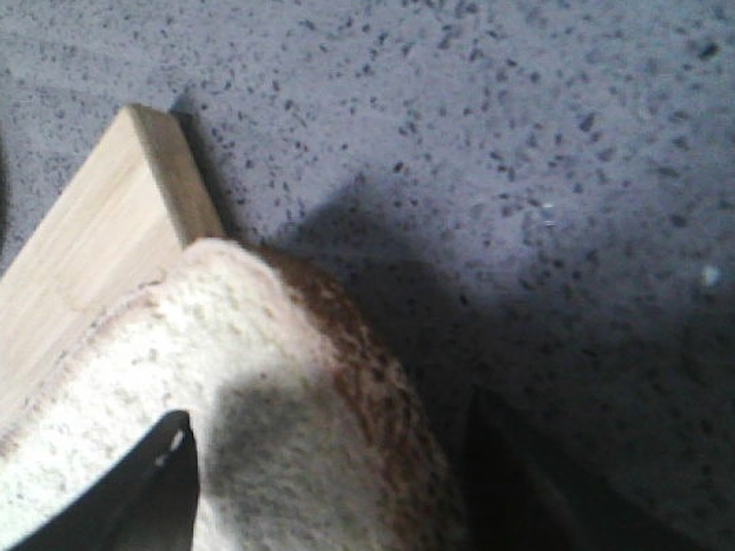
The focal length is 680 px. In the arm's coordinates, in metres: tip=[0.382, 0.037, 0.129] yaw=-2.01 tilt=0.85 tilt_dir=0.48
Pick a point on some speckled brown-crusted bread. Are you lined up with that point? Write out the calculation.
Speckled brown-crusted bread: at (330, 511)
Going straight down, the gripper lands at: (341, 455)
Gap right in the image: about 0.002 m
Gap up in the image: about -0.008 m
Image right, in the arm's axes = (cos(yaw), sin(yaw)) = (cos(-2.01), sin(-2.01)) = (-0.425, -0.905)
Image up, in the arm's axes = (-sin(yaw), cos(yaw)) = (0.905, -0.425)
Move = gap right * image right + gap up * image up = 0.002 * (-0.425, -0.905) + (-0.008) * (0.905, -0.425) = (-0.008, 0.002) m
Target = tip + move = (0.382, 0.037) + (-0.008, 0.002) = (0.374, 0.039) m
Length of the move = sqrt((-0.008)^2 + 0.002^2) = 0.008 m
Lined up (within 0.02 m)? 0.008 < 0.02, so yes
